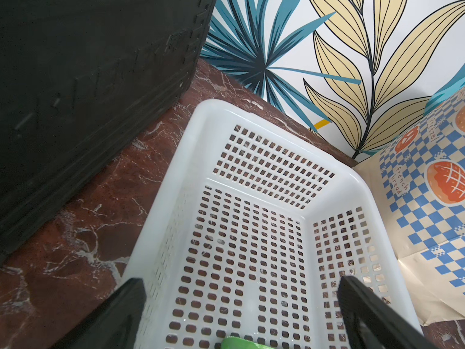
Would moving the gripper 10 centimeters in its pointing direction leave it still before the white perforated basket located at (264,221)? yes
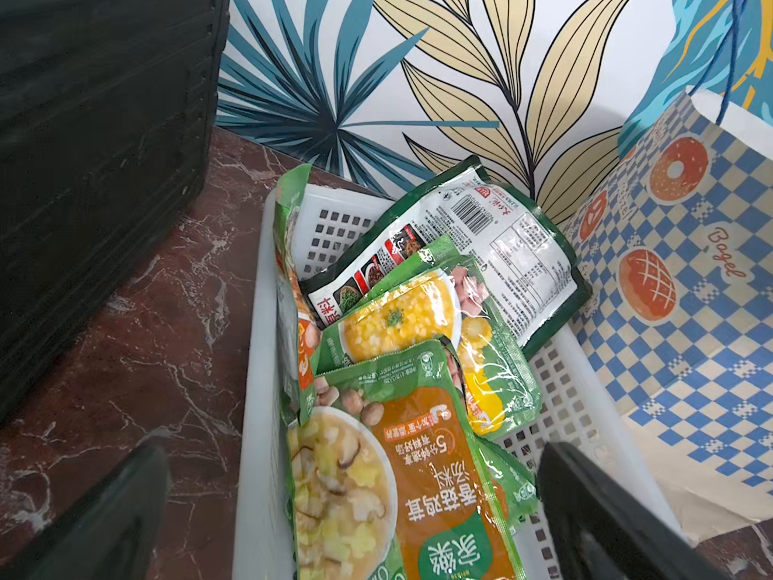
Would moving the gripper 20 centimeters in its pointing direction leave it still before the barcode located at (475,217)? yes
